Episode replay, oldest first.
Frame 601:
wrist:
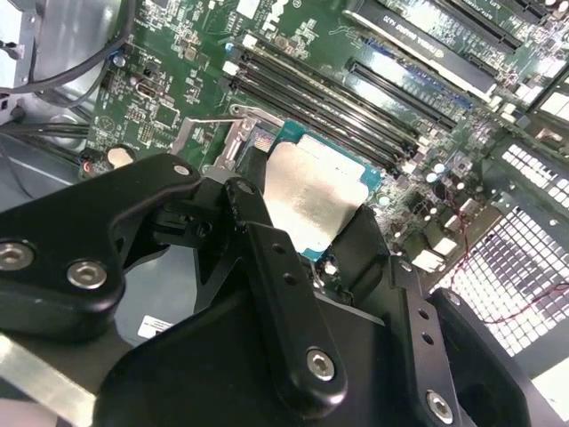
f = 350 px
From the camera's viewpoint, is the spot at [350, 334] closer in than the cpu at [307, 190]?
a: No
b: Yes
b
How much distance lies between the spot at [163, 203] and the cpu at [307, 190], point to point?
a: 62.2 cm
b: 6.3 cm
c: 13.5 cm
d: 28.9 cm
b
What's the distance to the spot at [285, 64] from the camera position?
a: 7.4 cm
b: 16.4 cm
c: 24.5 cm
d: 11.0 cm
c
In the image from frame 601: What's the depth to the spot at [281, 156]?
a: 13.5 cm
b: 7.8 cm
a
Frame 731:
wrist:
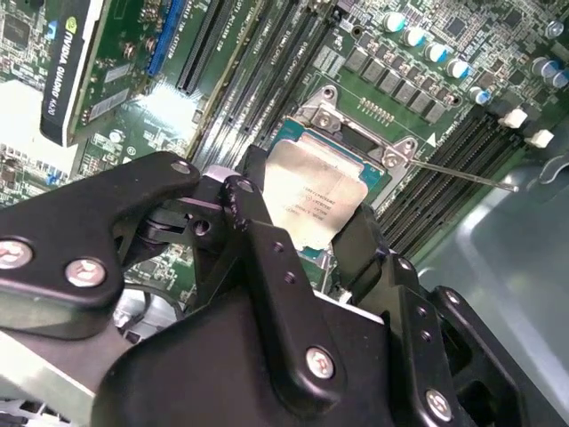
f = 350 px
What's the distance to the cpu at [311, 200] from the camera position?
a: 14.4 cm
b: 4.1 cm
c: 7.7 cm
a
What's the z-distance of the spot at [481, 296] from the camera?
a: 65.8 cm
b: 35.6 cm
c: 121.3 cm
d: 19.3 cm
d
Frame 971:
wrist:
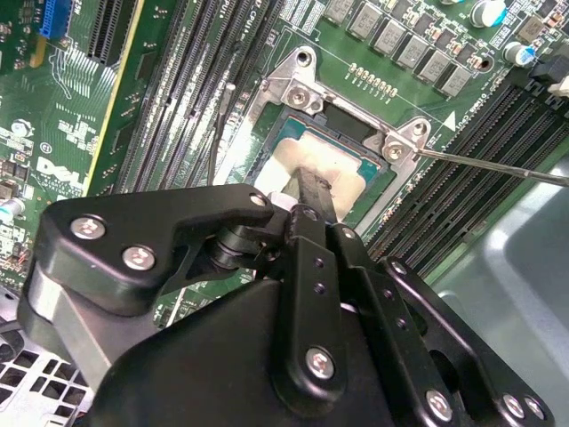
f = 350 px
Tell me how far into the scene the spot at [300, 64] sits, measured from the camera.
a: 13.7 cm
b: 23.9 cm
a
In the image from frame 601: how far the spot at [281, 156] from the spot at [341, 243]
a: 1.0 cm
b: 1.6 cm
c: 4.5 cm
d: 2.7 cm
c
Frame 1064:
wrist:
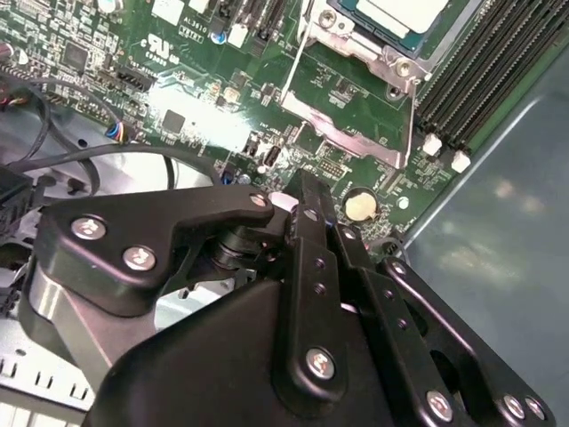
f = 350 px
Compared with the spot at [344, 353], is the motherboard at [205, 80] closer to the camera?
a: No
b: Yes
a
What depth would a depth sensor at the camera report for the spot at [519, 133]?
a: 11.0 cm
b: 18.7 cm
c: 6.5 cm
b
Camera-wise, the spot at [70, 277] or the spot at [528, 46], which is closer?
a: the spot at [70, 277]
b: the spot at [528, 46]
a
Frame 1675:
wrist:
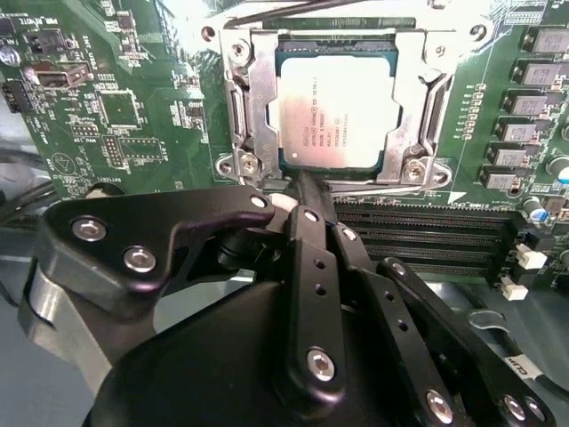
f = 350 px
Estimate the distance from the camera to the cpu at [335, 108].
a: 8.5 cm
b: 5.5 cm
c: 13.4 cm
c
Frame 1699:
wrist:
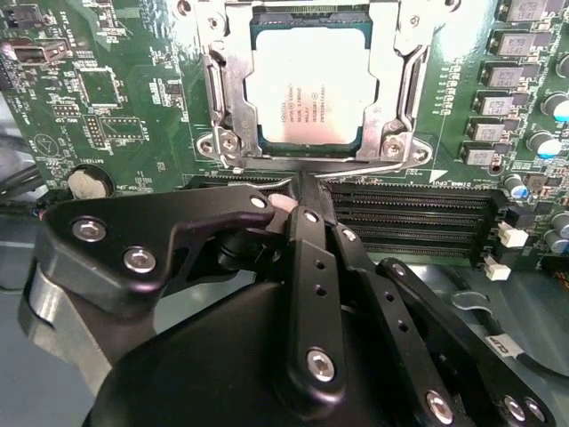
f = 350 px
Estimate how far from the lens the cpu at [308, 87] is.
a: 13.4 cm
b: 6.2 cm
a
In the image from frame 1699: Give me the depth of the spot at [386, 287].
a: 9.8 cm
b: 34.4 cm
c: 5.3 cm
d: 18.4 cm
a
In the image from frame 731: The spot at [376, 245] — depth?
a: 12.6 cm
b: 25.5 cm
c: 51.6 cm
a
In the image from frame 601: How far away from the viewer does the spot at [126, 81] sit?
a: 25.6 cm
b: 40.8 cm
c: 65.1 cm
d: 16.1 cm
a
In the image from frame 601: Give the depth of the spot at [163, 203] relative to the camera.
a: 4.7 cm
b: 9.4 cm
b
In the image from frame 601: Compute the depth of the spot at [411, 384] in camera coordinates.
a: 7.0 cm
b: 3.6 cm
a
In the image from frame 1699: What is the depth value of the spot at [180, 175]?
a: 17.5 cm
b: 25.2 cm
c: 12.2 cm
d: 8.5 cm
a
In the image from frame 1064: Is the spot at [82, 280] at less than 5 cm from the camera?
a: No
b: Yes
a
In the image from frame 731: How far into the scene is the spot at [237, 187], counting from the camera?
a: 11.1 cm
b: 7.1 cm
a
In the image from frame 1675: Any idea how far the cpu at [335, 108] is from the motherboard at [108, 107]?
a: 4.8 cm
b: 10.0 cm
b
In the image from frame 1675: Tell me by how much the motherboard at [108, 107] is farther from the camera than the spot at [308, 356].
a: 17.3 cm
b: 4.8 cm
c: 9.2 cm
c
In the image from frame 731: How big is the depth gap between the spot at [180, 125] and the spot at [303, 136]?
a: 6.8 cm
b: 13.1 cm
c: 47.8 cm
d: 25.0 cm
a
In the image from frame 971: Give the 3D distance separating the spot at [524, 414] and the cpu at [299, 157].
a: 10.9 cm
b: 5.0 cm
a
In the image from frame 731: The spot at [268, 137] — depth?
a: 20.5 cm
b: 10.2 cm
a
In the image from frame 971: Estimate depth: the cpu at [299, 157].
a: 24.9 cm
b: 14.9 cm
b
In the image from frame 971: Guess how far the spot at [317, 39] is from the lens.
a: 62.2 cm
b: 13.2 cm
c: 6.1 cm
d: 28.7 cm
b
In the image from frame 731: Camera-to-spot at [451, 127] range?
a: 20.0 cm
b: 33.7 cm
a
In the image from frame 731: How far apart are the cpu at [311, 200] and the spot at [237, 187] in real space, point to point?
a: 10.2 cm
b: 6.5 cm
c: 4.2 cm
c
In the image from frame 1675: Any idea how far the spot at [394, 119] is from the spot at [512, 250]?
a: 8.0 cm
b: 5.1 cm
a
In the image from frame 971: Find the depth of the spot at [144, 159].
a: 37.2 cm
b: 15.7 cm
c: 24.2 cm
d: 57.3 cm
b
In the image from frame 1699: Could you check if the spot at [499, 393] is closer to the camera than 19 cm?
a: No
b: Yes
b
